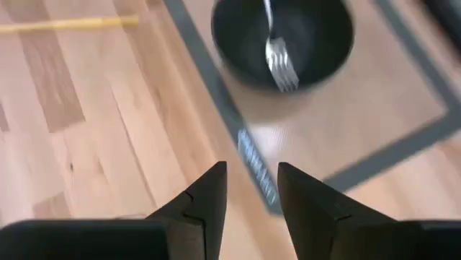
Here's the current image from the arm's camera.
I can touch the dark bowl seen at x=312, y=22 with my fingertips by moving 9 cm right, 8 cm up and 20 cm forward.
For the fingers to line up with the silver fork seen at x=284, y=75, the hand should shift 6 cm right.
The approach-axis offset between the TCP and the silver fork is 20 cm.
